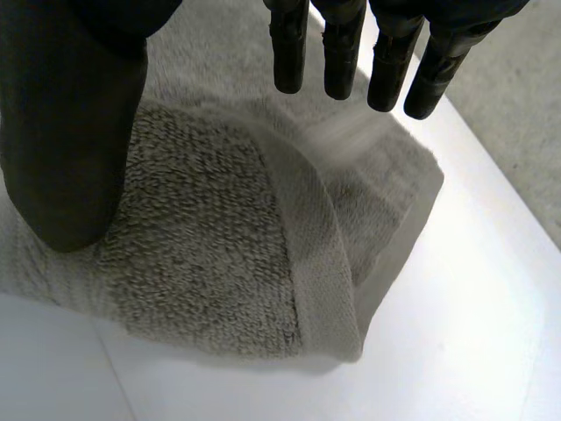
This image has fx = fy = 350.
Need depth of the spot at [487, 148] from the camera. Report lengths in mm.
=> 498 mm
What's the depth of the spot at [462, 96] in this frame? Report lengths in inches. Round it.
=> 20 in
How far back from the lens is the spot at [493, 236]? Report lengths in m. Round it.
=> 0.39 m
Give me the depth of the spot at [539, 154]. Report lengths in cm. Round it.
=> 46 cm
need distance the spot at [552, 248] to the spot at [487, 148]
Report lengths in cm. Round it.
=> 16 cm
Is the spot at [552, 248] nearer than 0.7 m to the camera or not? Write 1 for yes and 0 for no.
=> 1
